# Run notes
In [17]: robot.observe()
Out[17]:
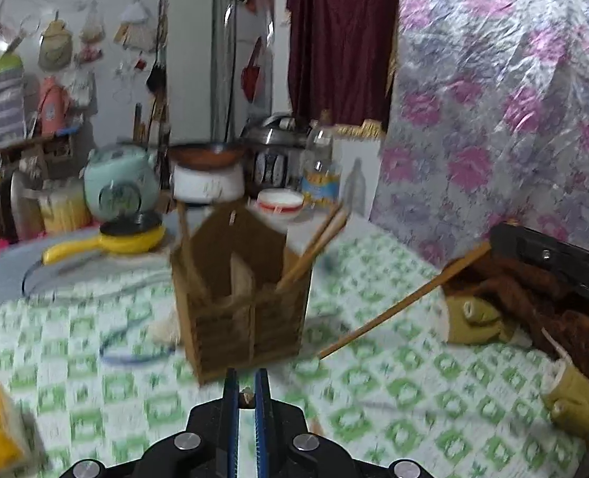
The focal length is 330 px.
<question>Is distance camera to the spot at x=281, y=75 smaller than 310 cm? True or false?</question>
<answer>true</answer>
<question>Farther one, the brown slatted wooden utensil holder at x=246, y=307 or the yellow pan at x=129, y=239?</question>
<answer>yellow pan</answer>
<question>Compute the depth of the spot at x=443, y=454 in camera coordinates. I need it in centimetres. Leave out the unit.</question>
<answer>27.9</answer>
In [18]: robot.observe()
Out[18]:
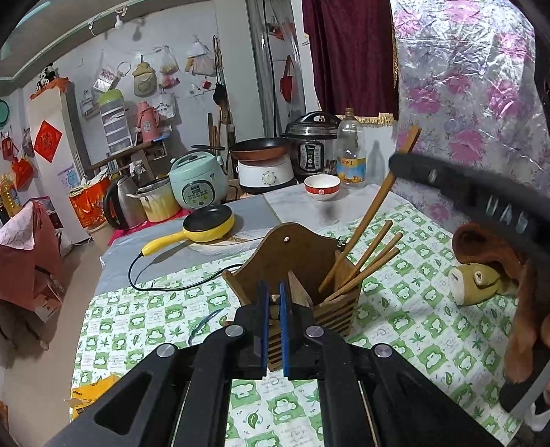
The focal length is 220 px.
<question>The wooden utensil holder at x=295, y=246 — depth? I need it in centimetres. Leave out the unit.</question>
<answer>25.9</answer>
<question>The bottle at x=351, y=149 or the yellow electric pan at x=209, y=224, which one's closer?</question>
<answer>yellow electric pan</answer>
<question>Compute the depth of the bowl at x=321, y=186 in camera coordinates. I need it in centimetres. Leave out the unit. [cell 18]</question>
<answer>68.8</answer>
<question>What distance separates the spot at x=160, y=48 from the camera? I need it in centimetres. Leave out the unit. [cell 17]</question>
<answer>188.6</answer>
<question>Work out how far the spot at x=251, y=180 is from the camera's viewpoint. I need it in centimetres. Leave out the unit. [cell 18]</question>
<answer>82.1</answer>
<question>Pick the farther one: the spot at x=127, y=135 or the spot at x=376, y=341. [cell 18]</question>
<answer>spot at x=127, y=135</answer>
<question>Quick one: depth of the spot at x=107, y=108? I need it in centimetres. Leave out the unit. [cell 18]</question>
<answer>127.2</answer>
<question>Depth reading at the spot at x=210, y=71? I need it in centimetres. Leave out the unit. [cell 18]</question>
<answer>174.8</answer>
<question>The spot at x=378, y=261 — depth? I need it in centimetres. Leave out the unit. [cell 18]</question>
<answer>20.8</answer>
